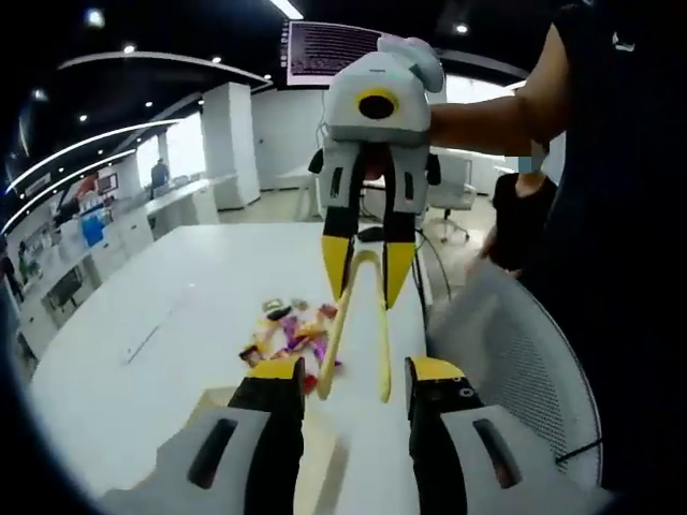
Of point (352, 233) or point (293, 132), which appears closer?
point (352, 233)

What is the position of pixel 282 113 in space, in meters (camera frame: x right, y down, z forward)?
(-1.469, -3.089, 3.859)

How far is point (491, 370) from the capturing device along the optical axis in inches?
8.82

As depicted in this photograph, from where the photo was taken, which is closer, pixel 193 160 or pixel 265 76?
pixel 265 76

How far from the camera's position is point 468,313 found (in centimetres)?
29.8

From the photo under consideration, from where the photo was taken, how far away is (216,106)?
115.30 inches

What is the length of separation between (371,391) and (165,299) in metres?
0.564

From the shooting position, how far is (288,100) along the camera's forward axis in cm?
372.7

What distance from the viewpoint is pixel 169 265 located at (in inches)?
24.14

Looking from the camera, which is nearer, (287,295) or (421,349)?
(421,349)

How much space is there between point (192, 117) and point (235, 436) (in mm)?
5996

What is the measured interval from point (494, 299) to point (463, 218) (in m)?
3.330

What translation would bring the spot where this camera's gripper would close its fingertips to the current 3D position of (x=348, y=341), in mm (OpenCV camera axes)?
(-5, 87, 244)

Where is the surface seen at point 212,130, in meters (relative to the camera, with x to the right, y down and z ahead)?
(-2.682, -2.480, 3.168)

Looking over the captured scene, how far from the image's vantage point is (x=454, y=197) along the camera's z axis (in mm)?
2288

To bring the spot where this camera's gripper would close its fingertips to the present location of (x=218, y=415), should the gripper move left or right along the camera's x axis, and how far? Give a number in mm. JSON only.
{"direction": "left", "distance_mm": 43}

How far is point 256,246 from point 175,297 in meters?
0.322

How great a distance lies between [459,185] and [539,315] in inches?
104.93

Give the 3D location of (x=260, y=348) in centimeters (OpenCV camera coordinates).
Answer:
(-15.7, 14.9, 34.3)

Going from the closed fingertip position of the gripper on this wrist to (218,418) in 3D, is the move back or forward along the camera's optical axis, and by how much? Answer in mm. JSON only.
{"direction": "back", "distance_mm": 72}

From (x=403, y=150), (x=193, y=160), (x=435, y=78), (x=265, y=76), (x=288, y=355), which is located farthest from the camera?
(x=193, y=160)

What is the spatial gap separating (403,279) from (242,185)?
438.6 centimetres

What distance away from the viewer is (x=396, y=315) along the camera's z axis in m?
0.417

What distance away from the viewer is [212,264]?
24.00 inches

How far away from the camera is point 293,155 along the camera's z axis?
168.49 inches

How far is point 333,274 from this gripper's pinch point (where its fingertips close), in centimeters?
5.5

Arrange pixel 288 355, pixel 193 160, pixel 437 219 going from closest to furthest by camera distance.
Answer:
pixel 288 355 → pixel 437 219 → pixel 193 160
